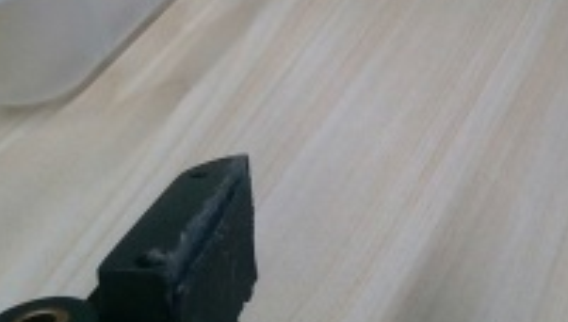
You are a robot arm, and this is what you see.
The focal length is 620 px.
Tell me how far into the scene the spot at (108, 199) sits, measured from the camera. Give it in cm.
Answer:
18.6 centimeters
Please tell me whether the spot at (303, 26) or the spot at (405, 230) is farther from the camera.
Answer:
the spot at (303, 26)
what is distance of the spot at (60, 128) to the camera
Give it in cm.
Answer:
20.1 centimeters
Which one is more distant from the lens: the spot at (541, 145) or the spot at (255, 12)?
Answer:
the spot at (255, 12)
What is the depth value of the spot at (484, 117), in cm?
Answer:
19.7 centimeters
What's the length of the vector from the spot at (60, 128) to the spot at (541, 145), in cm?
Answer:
15.1 centimeters
